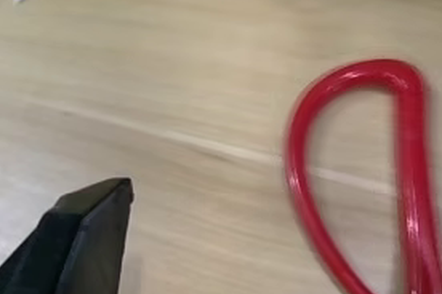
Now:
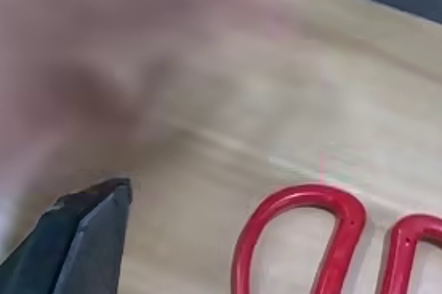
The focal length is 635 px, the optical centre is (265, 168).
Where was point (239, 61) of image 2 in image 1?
[251, 36]
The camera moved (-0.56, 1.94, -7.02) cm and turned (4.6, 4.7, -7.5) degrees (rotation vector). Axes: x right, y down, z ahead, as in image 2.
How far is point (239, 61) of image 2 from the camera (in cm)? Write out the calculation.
In image 1: (251, 36)
Lens distortion: small
Without the rotation = (251, 36) rotated by (-4.6, -4.7, 7.5) degrees = (213, 84)
Parallax in x = 213 − 239 = -26 px
Pixels from centre = 213 − 265 = -52 px
Depth = (focal length × move right − pixels from centre × move ahead) / parallax = (635 × (-0.56) − (-52) × (-7.02)) / (-26) = (-355.6 − 365.04) / (-26) = -720.64 / (-26) = 27.7 cm
